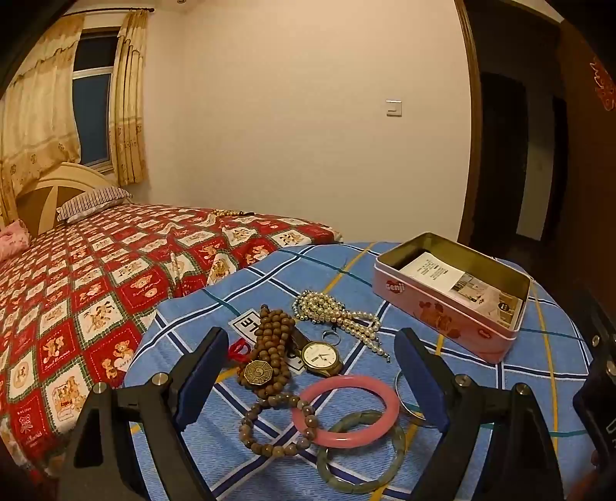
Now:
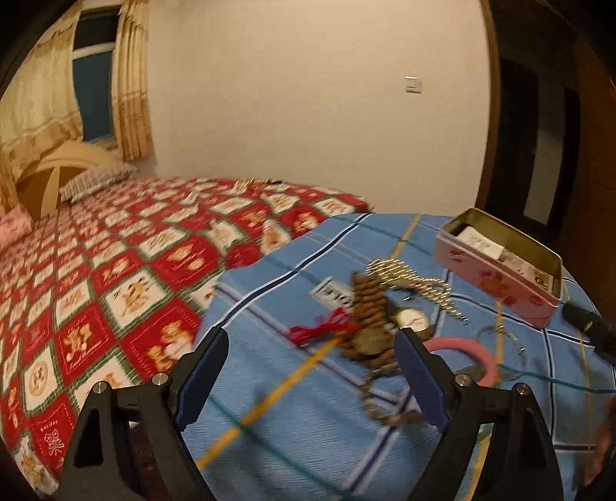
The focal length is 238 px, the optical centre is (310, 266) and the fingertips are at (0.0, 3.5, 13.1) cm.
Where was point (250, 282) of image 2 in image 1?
[180, 311]
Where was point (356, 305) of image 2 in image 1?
[258, 337]
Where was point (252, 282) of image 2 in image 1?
[181, 311]
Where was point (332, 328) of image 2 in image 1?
[234, 357]
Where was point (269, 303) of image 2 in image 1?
[188, 330]
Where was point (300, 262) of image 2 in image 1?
[229, 294]
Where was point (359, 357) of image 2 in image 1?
[250, 386]
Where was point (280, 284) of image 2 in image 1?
[204, 314]
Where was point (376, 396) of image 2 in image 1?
[258, 424]
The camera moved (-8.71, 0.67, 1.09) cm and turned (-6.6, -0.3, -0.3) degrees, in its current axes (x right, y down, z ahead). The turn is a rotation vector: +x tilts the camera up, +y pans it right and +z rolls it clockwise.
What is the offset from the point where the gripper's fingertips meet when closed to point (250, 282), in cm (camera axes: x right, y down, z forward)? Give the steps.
Match in image 1: (180, 311)
Lens distortion: too large to triangulate
Depth by eye ≈ 22.9 cm
Right of the camera = (x - centre x) × depth / focal length = (250 - 310) × 22.9 / 238 = -5.8 cm
Down from the camera = (y - centre y) × depth / focal length = (282 - 266) × 22.9 / 238 = 1.5 cm
Offset = (right, down, depth) - fingertips = (-5.8, 1.5, 22.9) - (0.0, 3.5, 13.1) = (-5.8, -2.0, 9.8) cm
Would closing now pinch that exact spot? no
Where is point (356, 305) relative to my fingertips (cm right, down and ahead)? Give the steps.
Match in image 1: (258, 337)
Lens distortion: small
Without the rotation = (258, 337) rotated by (6.6, 0.3, 0.3) degrees = (260, 308)
Shift in x = 260 - 356 = -96 px
Pixels from centre = 260 - 310 = -50 px
Depth = (focal length × move right - pixels from centre × move ahead) / shift = (238 × (-8.71) - (-50) × 1.09) / (-96) = (-2072.98 - (-54.5)) / (-96) = -2018.48 / (-96) = 21.0 cm
Right of the camera = (x - centre x) × depth / focal length = (356 - 310) × 21.0 / 238 = 4.1 cm
Down from the camera = (y - centre y) × depth / focal length = (305 - 266) × 21.0 / 238 = 3.4 cm
Offset = (right, down, depth) - fingertips = (4.1, 3.4, 21.0) - (0.0, 3.5, 13.1) = (4.1, -0.1, 7.9) cm
Would closing now pinch that exact spot? no
